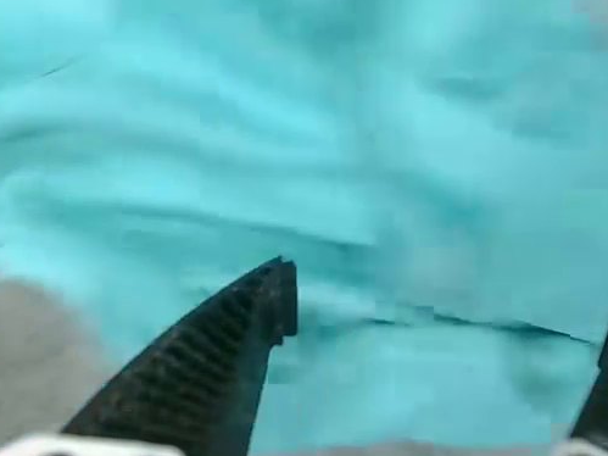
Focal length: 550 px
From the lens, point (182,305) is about 21 centimetres away.
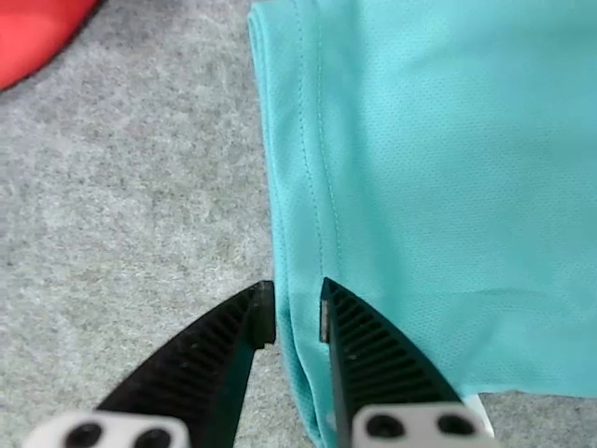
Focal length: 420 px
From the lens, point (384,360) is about 9 centimetres away.
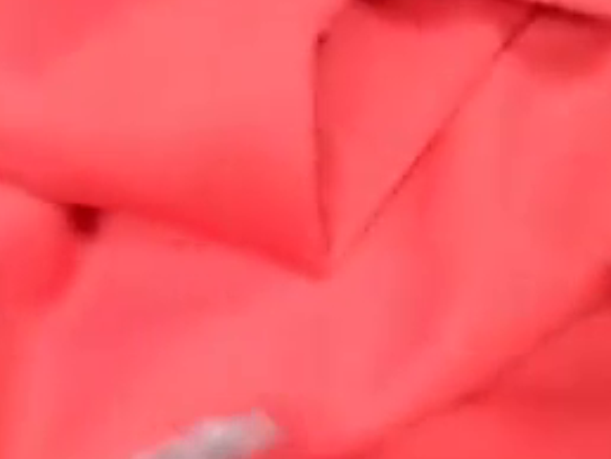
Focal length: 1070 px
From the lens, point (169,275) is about 15 centimetres away.
